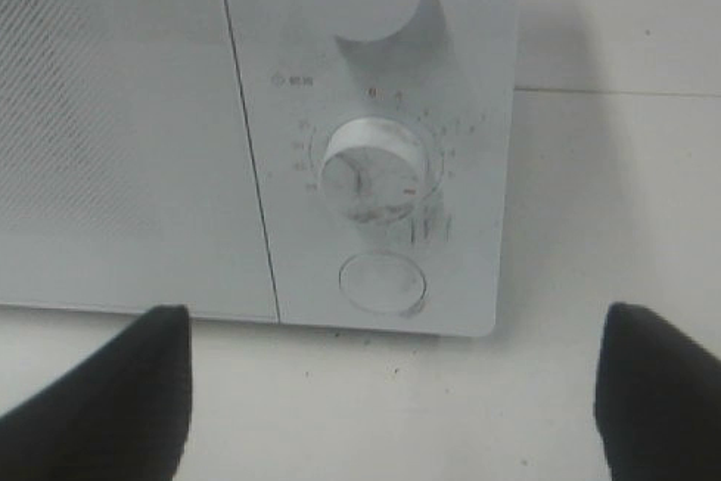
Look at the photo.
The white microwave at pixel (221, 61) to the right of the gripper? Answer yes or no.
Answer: no
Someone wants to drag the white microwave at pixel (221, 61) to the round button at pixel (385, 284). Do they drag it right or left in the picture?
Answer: right
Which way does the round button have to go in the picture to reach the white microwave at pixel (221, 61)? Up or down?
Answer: up
